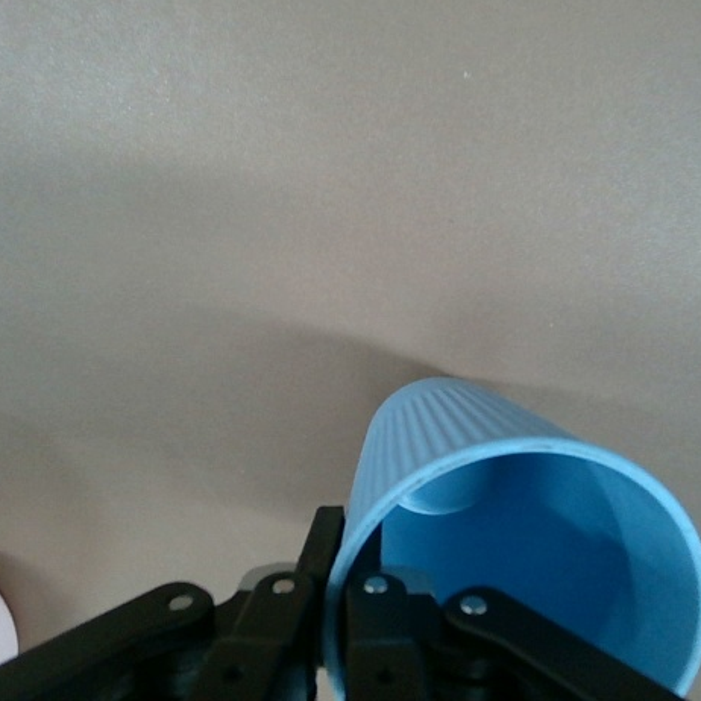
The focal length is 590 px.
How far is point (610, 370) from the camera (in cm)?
22.3
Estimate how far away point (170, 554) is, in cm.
25.0
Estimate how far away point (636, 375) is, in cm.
22.3
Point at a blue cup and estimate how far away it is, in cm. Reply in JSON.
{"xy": [480, 495], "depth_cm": 23.0}
